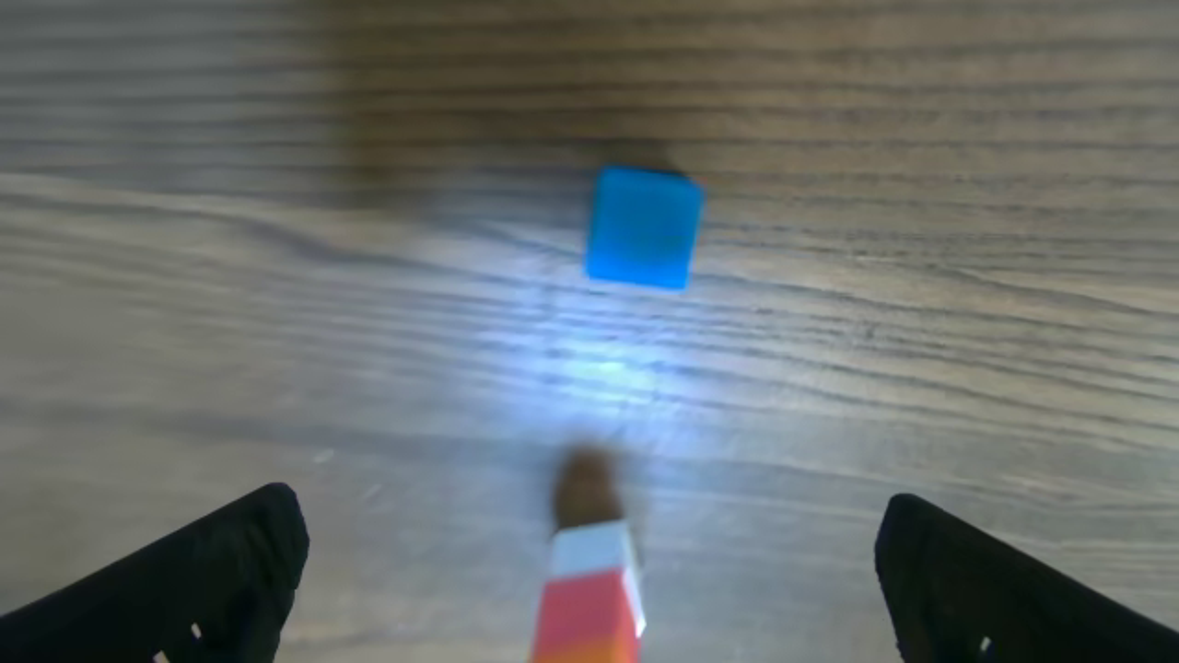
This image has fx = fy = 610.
Looking at the picture, what's the actual width of the small blue cube?
0.027 metres

What is the depth value of the small blue cube?
0.147 metres

